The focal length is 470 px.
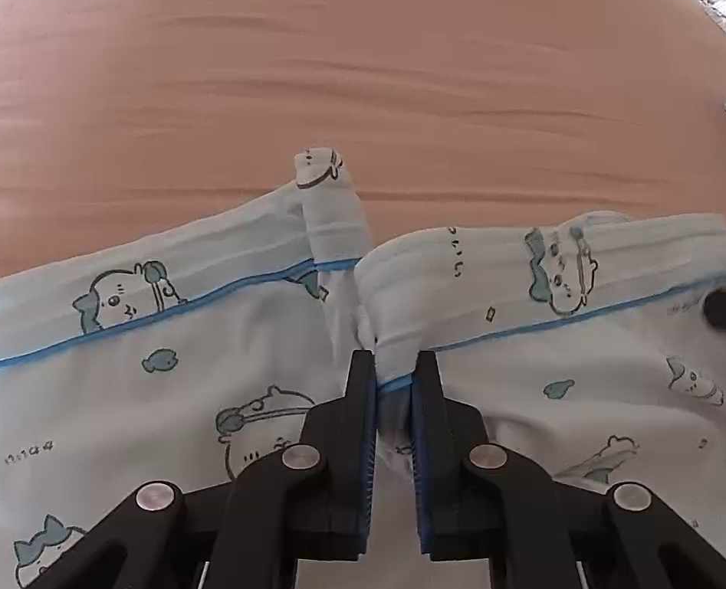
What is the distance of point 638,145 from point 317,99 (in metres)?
0.208

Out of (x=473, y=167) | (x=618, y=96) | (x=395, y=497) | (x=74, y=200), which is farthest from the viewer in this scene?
(x=618, y=96)

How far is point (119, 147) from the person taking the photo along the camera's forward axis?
200 millimetres

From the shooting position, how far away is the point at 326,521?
7.2 centimetres

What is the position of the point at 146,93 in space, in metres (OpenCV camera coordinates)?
(-0.117, -0.102, 0.217)

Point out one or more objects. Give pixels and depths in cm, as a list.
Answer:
- pink bed sheet (321, 63): 24.5 cm
- white pyjama garment (152, 408): 15.1 cm

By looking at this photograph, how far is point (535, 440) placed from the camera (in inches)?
5.76

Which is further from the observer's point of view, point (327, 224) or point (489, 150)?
point (489, 150)

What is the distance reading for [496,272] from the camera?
16.1 cm

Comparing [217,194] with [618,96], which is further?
[618,96]

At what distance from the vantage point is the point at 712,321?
0.183 metres

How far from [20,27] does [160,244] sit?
23.5 centimetres

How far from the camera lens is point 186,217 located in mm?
191

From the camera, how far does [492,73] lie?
0.266 metres

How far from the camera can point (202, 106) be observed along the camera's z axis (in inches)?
8.60

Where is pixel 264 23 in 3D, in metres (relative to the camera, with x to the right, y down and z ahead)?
(-0.063, -0.164, 0.253)

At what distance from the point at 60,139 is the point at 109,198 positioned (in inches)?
2.09
